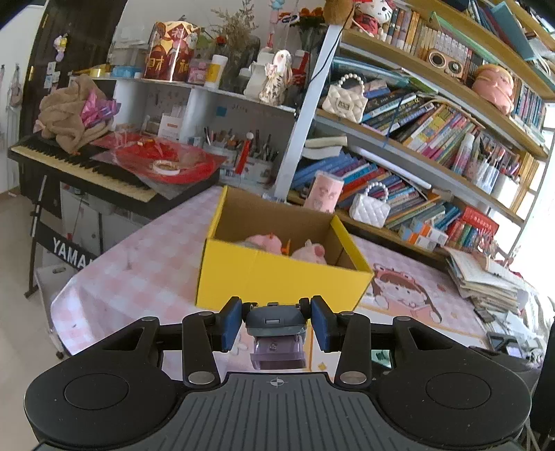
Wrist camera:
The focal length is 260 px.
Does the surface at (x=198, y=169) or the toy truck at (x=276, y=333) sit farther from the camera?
The surface at (x=198, y=169)

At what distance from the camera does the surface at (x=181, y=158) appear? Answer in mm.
746mm

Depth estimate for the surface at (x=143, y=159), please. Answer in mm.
664mm

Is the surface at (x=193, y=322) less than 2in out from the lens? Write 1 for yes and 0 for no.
0

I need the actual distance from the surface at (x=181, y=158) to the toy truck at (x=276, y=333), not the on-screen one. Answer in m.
0.756m

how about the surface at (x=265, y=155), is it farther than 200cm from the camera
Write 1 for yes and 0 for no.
0

